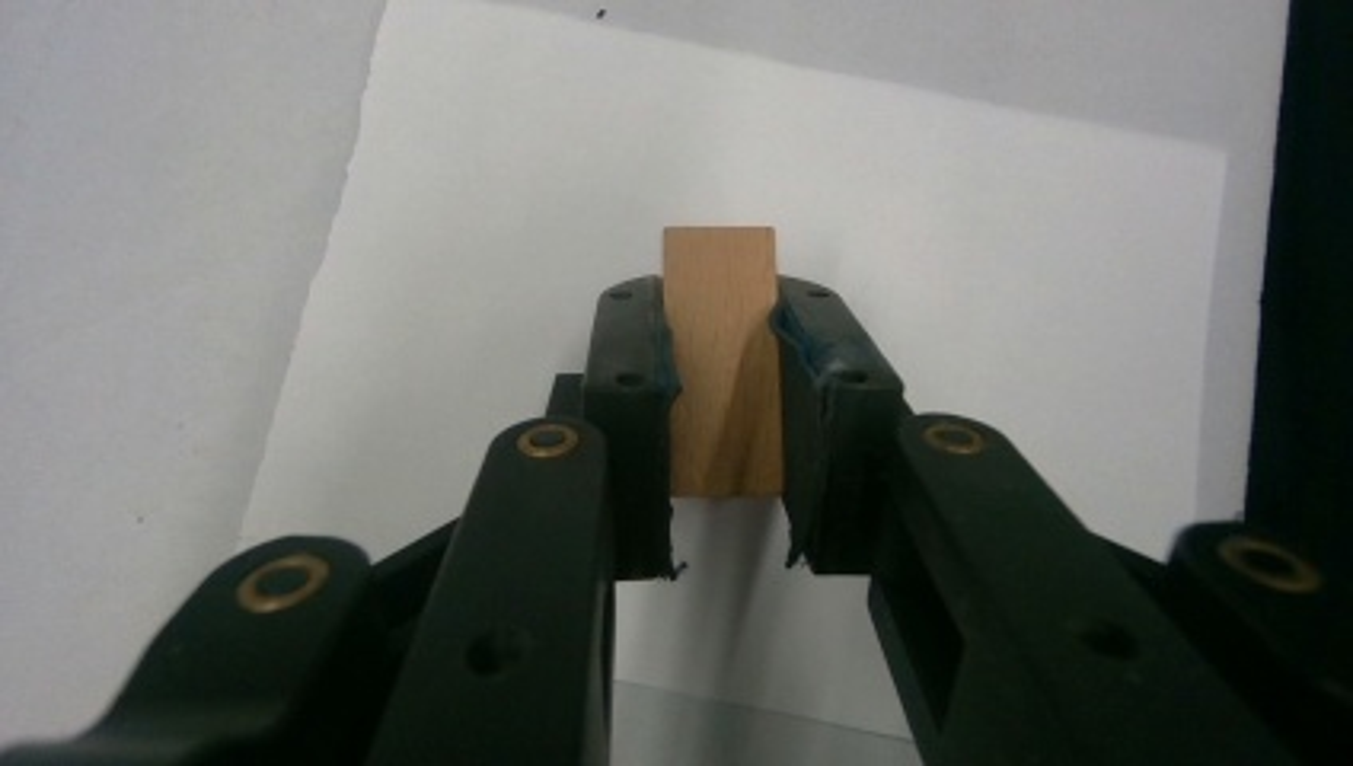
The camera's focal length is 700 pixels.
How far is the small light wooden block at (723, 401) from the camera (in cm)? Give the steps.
Physical size ≈ 3.9 cm
Endpoints: (718, 229), (727, 497)
Size in the image = √((727 − 718)² + (497 − 229)²) = 268 px
Distance from the camera = focal length × physical size / size in the image = 700 × 3.9 / 268 = 10.2 cm
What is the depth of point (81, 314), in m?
0.11
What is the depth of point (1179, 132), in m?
0.12
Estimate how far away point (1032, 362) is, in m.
0.11
